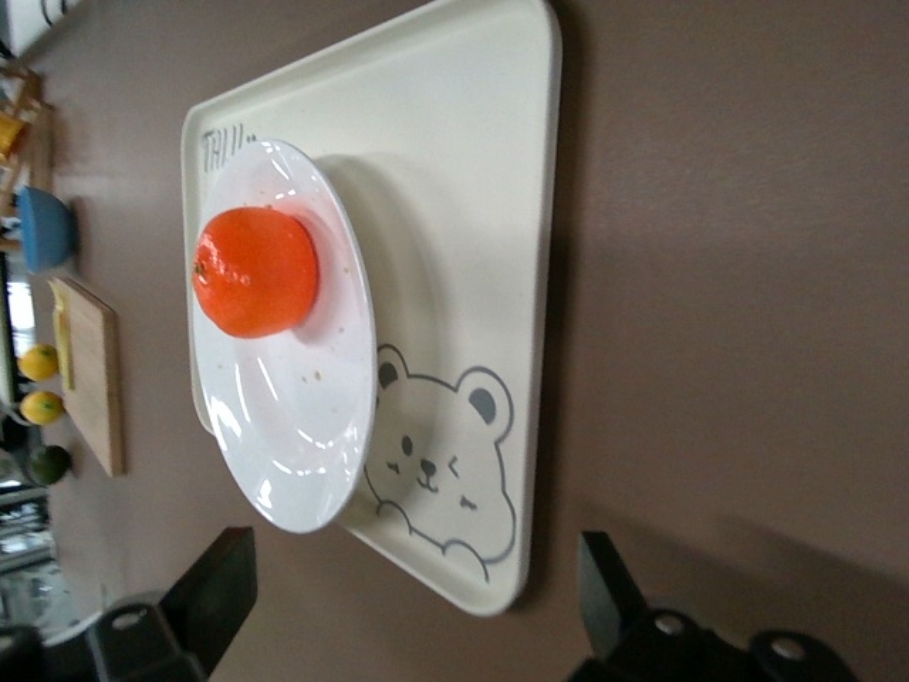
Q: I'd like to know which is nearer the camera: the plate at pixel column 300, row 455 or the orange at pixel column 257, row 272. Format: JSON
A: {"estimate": "orange"}
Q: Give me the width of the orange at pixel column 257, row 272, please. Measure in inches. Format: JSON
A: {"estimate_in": 2.6}
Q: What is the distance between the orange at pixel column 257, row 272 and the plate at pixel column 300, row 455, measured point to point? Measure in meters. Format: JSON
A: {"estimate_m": 0.134}
